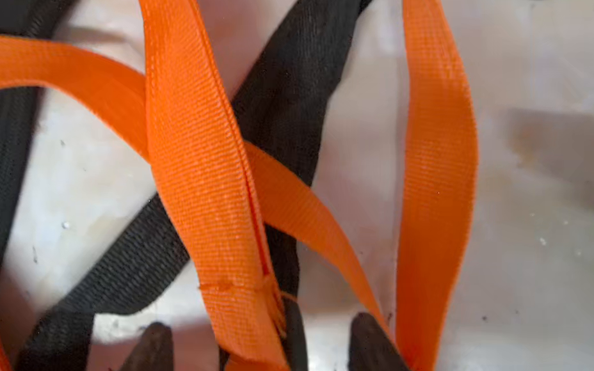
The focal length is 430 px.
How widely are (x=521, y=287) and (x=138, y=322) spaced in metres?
0.137

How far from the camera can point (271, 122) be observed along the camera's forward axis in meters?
0.157

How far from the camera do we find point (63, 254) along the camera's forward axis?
17.0 cm

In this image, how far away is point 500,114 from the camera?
156 mm

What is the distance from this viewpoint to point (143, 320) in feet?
0.559

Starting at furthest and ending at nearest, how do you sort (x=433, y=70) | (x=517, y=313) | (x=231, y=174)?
(x=517, y=313)
(x=433, y=70)
(x=231, y=174)

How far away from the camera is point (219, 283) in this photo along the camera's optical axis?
125 millimetres

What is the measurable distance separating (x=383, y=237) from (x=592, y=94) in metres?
0.085

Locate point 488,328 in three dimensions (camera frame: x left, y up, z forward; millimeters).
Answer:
(-64, -43, 163)

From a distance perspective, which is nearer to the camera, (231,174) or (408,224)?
(231,174)

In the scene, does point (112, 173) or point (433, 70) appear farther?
point (112, 173)

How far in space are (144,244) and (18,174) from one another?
0.060 meters

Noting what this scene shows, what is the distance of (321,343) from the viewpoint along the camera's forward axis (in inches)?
6.55

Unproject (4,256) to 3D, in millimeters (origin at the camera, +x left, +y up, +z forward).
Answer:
(117, -25, 169)

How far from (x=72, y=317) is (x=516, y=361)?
0.158 m

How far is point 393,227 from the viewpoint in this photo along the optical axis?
0.162m

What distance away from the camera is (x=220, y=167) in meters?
0.116

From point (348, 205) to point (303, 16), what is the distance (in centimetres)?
6.7

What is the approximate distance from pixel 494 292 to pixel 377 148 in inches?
2.32

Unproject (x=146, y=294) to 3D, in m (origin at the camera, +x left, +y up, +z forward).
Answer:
(0.057, -0.037, 0.166)

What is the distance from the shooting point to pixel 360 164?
0.161 m

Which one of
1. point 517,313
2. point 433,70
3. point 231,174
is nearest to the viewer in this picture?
point 231,174
